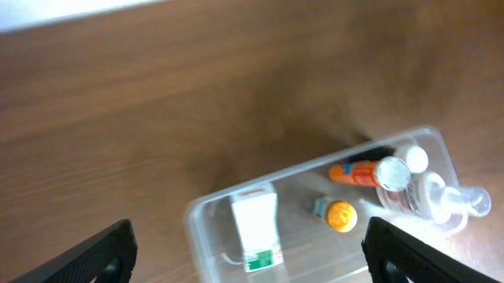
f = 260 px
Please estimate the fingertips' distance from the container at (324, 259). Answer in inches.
The distance separating the container at (324, 259) from the fingertips is 13.3 in.
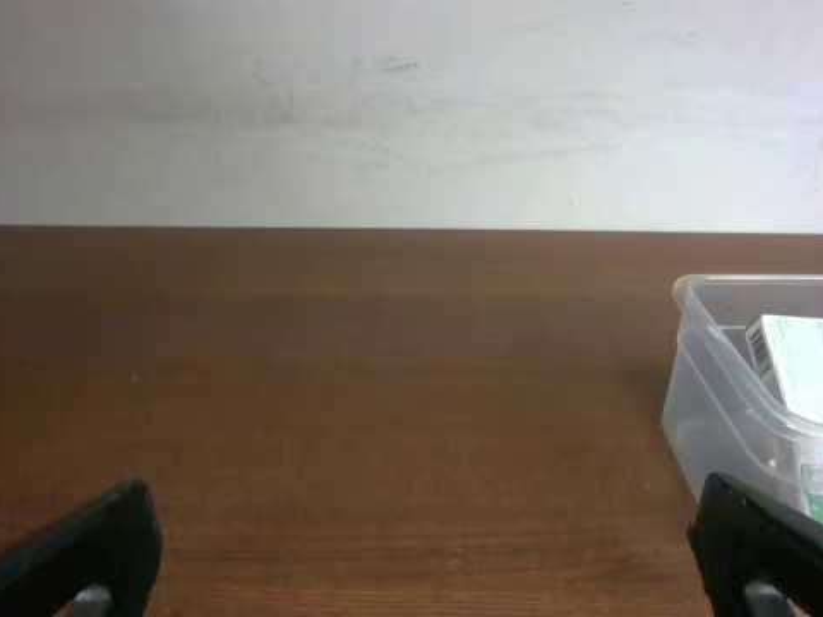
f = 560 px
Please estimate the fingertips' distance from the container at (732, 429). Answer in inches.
The distance separating the container at (732, 429) from the fingertips is 8.1 in.
